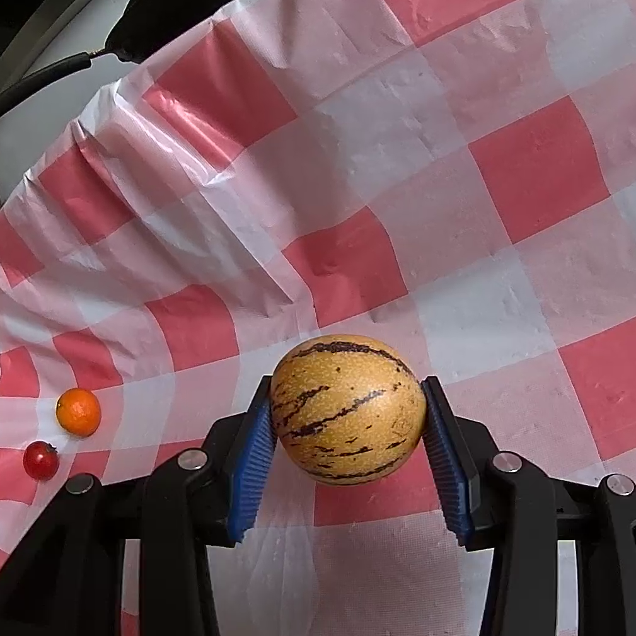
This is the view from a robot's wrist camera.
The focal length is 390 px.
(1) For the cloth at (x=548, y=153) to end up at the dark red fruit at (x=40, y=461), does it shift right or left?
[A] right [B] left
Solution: B
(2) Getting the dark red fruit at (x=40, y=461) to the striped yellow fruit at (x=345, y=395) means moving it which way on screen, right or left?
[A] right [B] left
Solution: A
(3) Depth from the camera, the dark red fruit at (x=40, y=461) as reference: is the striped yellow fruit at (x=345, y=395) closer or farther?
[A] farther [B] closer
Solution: B
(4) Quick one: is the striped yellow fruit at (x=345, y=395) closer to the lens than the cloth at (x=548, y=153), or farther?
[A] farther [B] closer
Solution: B
